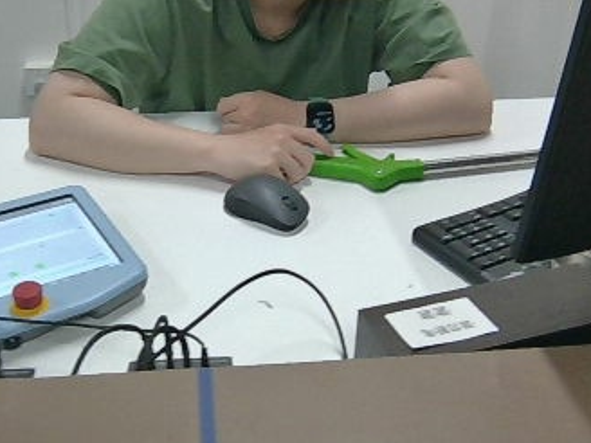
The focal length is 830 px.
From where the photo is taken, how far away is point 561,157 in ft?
2.024

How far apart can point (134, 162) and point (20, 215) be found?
0.578 feet

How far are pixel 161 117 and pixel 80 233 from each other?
1.166 feet

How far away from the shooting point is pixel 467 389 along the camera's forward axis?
0.588m

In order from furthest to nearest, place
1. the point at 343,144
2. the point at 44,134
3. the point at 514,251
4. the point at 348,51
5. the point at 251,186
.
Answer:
the point at 348,51 > the point at 343,144 > the point at 44,134 > the point at 251,186 > the point at 514,251

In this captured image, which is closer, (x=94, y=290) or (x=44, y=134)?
(x=94, y=290)

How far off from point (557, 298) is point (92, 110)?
1.986 feet

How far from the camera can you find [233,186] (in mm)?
980

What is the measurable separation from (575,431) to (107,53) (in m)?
0.770

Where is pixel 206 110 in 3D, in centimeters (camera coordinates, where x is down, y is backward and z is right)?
(-16.5, -123.0, -13.2)

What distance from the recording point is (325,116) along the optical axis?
111.2 cm

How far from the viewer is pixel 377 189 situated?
1.039 m

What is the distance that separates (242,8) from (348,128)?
231 mm

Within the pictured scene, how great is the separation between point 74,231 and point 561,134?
1.670ft

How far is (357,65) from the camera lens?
122.6 centimetres

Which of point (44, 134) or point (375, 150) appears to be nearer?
point (44, 134)

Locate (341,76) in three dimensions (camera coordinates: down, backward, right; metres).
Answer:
(-0.211, -1.225, 0.066)

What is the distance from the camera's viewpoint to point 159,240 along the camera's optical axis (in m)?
0.926

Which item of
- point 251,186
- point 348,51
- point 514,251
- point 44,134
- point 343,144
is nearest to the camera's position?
point 514,251

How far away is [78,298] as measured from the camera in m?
0.779

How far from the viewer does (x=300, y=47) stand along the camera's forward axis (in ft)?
3.933

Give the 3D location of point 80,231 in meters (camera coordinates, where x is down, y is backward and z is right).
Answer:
(0.011, -0.879, -0.231)
